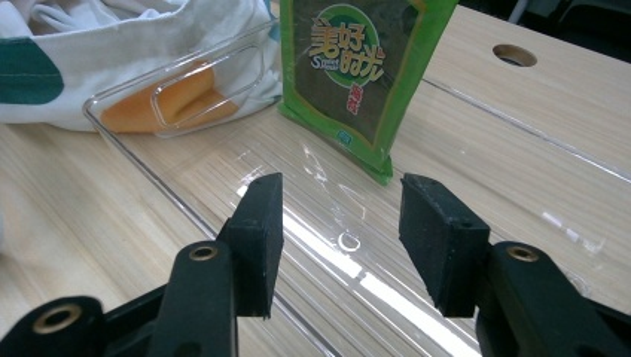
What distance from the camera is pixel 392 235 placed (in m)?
0.212

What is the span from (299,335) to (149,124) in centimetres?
17.9

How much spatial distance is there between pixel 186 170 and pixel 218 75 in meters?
0.073

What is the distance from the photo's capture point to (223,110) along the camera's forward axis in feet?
0.847

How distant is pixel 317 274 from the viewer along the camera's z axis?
0.192 meters

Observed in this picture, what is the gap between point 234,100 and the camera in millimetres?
260

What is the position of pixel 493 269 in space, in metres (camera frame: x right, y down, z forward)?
(0.038, 0.019, 0.068)

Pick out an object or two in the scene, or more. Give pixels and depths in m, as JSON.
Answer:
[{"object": "green snack packet", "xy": [357, 75], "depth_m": 0.199}]

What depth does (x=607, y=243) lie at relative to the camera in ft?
0.718

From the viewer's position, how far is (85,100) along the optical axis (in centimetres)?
19.9

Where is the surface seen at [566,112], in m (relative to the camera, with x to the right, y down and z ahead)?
(0.242, -0.063, 0.309)

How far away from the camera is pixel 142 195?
0.220 metres

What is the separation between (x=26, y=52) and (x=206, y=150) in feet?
0.374

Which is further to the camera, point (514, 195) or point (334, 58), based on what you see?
point (514, 195)

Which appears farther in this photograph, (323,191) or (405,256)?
(323,191)

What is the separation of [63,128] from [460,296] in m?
0.300

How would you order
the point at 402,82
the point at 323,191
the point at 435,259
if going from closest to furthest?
the point at 435,259, the point at 402,82, the point at 323,191

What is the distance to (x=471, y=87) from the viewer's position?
0.325 metres
